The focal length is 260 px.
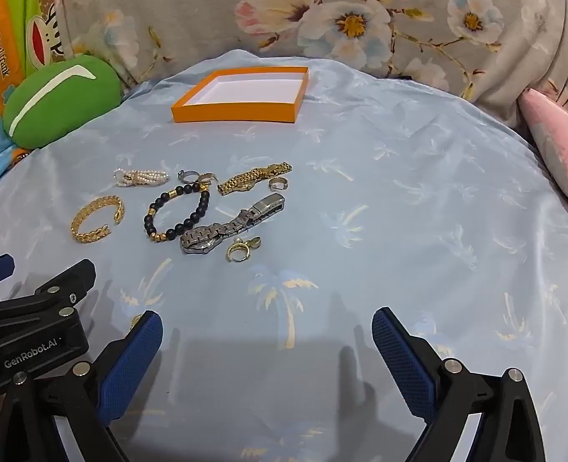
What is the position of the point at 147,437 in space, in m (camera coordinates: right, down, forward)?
(-0.067, 0.103, 0.084)

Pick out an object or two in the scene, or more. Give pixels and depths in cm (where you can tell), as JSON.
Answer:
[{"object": "gold ring", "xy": [241, 249]}, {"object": "gold watch", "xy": [254, 178], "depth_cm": 23.9}, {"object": "silver watch", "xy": [232, 223], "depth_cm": 19.4}, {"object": "pearl bracelet", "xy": [140, 178]}, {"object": "gold bangle", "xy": [96, 219]}, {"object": "empty orange box", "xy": [240, 93], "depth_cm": 44.8}]

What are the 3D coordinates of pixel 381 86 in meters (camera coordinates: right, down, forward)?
(0.209, -0.305, 0.456)

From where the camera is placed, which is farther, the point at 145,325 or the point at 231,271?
the point at 231,271

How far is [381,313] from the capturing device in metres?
0.10

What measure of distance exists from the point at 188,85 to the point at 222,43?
5.51 inches

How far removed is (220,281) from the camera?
0.520 ft

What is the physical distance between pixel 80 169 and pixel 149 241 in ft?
0.77

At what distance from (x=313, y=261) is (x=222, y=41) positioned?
597 millimetres

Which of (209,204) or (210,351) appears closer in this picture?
(210,351)

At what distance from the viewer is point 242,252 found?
0.18 m

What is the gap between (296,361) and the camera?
4.80 inches

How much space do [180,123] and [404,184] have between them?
1.147 feet

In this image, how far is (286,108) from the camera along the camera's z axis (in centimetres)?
34.1

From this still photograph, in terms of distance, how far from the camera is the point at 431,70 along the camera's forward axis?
0.47 meters

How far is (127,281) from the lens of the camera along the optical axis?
15.4 cm

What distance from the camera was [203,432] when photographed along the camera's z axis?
91mm

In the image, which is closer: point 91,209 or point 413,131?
point 91,209
